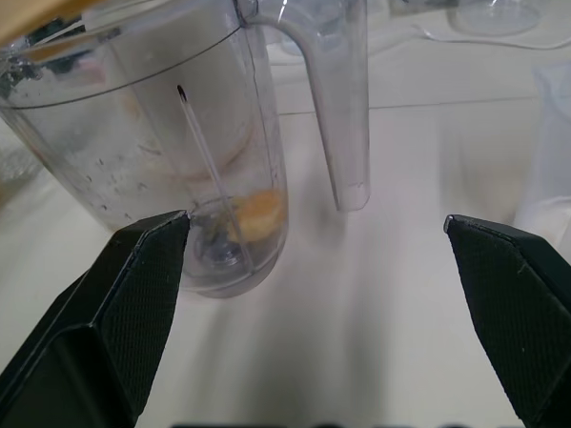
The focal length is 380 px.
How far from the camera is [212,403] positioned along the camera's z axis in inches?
7.79

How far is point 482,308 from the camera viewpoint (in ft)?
0.281

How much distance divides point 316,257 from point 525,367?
0.609ft

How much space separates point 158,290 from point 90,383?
0.023 meters

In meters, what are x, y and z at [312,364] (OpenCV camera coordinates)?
(0.014, 0.081, 0.202)

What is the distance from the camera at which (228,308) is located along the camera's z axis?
0.790 feet

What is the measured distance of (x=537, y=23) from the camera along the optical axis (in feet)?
1.397

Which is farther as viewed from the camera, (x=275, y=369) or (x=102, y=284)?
(x=275, y=369)

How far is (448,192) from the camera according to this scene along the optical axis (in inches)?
10.81

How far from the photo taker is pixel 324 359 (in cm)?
20.3

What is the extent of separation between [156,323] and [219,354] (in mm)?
153

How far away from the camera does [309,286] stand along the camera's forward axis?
239 millimetres

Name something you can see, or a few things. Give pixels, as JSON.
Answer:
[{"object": "blender jar", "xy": [186, 164]}]

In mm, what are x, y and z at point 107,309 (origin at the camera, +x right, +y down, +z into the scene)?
(-29, 15, 60)

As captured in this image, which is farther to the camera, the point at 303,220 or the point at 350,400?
the point at 303,220

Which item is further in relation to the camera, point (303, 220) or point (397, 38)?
point (397, 38)

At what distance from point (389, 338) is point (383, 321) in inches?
0.42

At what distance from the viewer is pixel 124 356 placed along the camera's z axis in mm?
64
